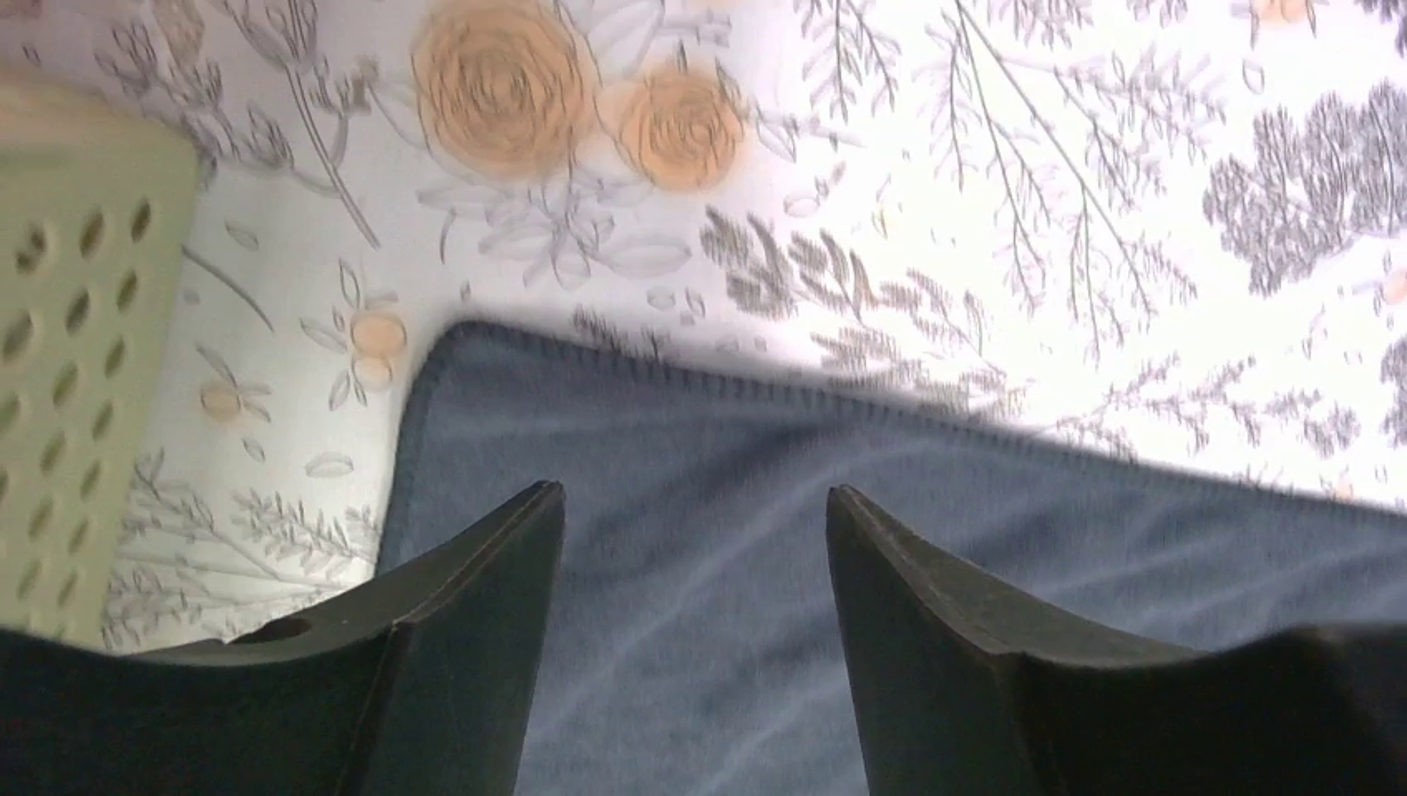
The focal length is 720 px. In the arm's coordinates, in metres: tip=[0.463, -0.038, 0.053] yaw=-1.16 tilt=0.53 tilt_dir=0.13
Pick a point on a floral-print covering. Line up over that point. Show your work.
Floral-print covering: at (1027, 214)
Where the gripper would land: (668, 413)
Offset right in the image ≈ 0.097 m
Offset up in the image ≈ 0.052 m
Image right, in the arm's axes = (cos(yaw), sin(yaw)) = (cos(-1.16), sin(-1.16)) = (0.399, -0.917)
Image up, in the arm's axes = (-sin(yaw), cos(yaw)) = (0.917, 0.399)
Move = offset right × image right + offset up × image up = 0.097 × (0.399, -0.917) + 0.052 × (0.917, 0.399) = (0.086, -0.068) m
New position = tip + move = (0.463, -0.038) + (0.086, -0.068) = (0.549, -0.106) m
Length of the move = √(0.086² + (-0.068)²) = 0.110 m
Already lined up (within 0.02 m)? 0.110 ≥ 0.02, so no
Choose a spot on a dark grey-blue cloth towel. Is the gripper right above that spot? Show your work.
Dark grey-blue cloth towel: at (691, 705)
Where the gripper would land: (668, 413)
Offset right in the image ≈ 0.006 m
Offset up in the image ≈ -0.104 m
Image right, in the arm's axes = (cos(yaw), sin(yaw)) = (cos(-1.16), sin(-1.16)) = (0.399, -0.917)
Image up, in the arm's axes = (-sin(yaw), cos(yaw)) = (0.917, 0.399)
Move = offset right × image right + offset up × image up = 0.006 × (0.399, -0.917) + (-0.104) × (0.917, 0.399) = (-0.093, -0.047) m
New position = tip + move = (0.463, -0.038) + (-0.093, -0.047) = (0.370, -0.085) m
Length of the move = √((-0.093)² + (-0.047)²) = 0.104 m
Lined up (within 0.02 m)? 0.104 ≥ 0.02, so no
